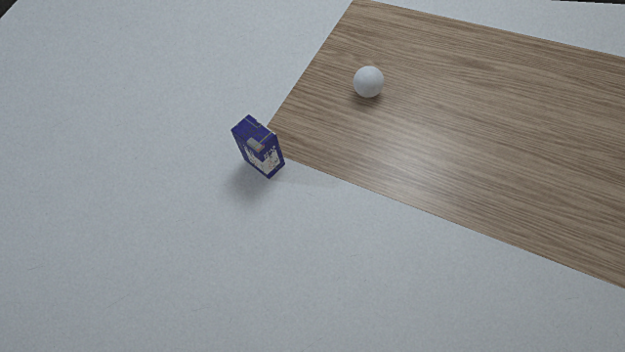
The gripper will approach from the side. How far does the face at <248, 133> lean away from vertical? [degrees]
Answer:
90°.
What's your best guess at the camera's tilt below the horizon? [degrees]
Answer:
59°.
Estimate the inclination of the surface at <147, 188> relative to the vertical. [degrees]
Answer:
90°.
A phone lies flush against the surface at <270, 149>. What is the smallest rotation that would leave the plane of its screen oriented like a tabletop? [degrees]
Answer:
90°.
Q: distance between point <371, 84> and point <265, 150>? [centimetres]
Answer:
16cm.
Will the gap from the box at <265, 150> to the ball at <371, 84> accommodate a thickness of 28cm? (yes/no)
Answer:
No.
